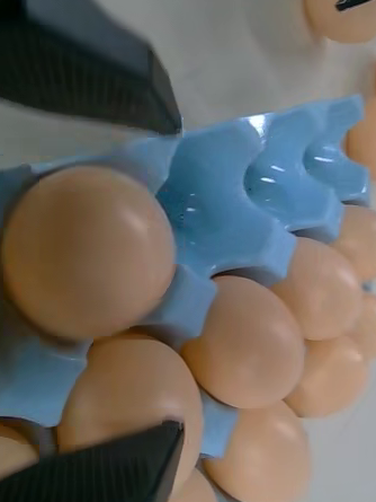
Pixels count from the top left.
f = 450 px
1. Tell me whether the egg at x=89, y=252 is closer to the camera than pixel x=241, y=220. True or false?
true
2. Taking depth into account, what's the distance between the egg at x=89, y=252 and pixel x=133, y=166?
2.9 cm
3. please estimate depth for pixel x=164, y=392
12.1 cm
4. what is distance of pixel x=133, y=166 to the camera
11.9 cm
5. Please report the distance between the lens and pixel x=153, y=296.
11.6 cm
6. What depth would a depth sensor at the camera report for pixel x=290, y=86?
22.2 cm
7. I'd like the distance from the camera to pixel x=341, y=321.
18.1 cm
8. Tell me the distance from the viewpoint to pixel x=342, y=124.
21.5 cm
